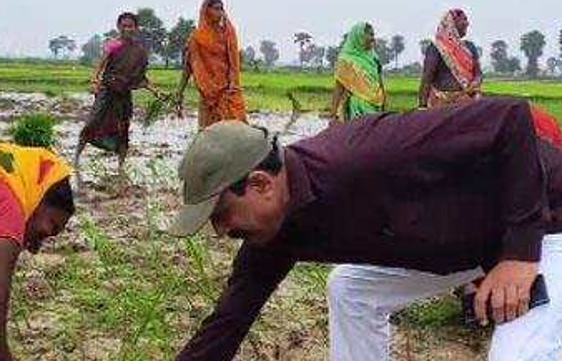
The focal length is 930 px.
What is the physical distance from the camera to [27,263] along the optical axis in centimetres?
516

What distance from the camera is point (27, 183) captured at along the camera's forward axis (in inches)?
93.9

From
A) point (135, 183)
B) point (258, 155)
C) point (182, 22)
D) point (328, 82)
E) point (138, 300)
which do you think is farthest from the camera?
point (182, 22)

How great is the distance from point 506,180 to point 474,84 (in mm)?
4591

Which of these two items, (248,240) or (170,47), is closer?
(248,240)

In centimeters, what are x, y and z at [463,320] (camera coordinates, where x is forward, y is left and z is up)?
(430, -85, -65)

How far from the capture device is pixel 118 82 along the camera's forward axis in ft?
28.9

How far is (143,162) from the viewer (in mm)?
10401

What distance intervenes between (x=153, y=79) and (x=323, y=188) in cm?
3031

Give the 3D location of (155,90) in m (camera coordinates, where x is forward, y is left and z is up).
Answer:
(7.69, 1.04, 0.74)

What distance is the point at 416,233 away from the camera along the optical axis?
7.34ft

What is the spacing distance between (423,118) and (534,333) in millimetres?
563

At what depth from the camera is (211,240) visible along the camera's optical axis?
6048mm

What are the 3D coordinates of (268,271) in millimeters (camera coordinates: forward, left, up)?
(2401, 32, -238)

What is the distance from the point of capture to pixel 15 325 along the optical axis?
3.79 meters

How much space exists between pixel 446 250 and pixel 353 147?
355 mm

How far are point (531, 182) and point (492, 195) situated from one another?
12cm

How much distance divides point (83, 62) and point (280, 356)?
245ft

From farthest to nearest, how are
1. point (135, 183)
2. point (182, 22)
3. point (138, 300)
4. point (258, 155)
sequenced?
point (182, 22)
point (135, 183)
point (138, 300)
point (258, 155)

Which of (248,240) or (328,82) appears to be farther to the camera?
(328,82)

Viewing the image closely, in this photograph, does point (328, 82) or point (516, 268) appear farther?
point (328, 82)

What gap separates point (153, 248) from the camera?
4991 mm

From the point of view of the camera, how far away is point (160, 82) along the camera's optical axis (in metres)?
28.5
